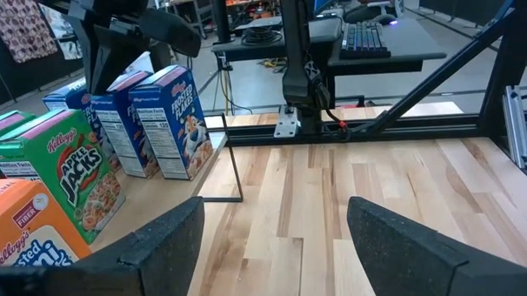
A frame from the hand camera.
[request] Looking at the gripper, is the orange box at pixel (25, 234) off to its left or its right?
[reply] left
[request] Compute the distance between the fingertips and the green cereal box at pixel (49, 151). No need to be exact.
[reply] 23 centimeters
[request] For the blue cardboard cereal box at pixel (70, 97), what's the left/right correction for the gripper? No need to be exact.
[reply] left: 23 centimeters
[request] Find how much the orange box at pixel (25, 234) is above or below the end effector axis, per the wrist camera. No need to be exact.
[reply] down: 4 centimeters
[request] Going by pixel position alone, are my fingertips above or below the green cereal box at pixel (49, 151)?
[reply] below
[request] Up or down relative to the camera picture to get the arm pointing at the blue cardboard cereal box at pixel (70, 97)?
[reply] up
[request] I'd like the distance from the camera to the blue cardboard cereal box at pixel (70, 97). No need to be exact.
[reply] 33 centimeters
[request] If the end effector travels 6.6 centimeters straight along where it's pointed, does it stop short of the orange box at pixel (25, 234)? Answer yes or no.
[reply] no
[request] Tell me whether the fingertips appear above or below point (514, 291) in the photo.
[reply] above
